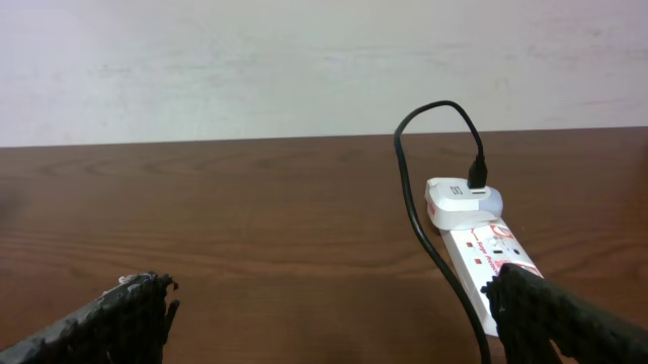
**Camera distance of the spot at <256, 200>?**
44.7cm

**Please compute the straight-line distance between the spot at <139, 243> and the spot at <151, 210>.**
6.9cm

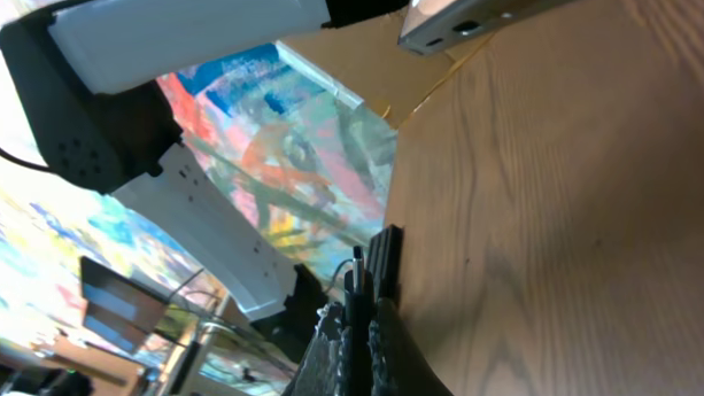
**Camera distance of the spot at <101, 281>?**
159.3cm

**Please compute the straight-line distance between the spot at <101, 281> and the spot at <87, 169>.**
162.4cm

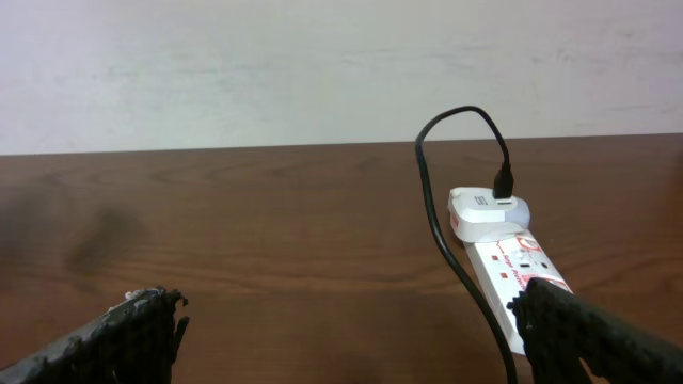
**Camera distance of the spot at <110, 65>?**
57.8cm

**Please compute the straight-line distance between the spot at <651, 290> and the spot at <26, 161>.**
94.8cm

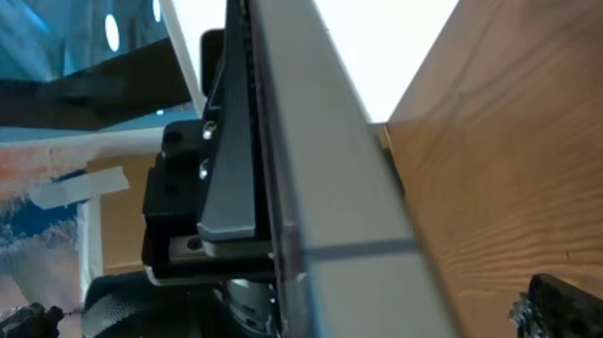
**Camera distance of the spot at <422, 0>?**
58.6cm

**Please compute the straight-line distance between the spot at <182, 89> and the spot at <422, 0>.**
43.1cm

